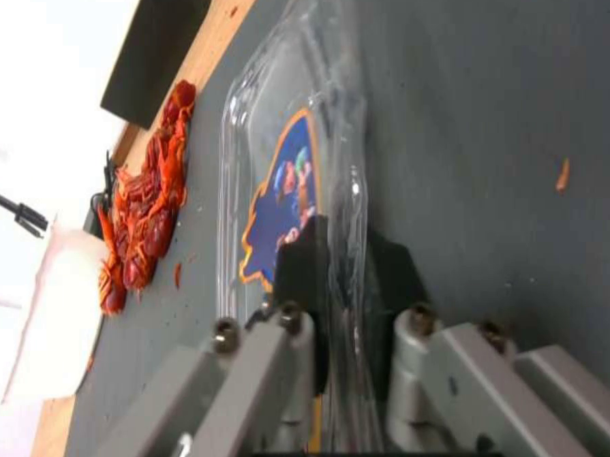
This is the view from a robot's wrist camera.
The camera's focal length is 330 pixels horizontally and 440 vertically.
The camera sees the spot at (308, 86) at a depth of 19.2 cm.
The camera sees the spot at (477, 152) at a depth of 12.2 cm.
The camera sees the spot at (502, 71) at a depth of 12.3 cm.
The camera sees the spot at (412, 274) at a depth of 10.7 cm.
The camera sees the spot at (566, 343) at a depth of 9.0 cm.
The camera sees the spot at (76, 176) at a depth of 78.7 cm.
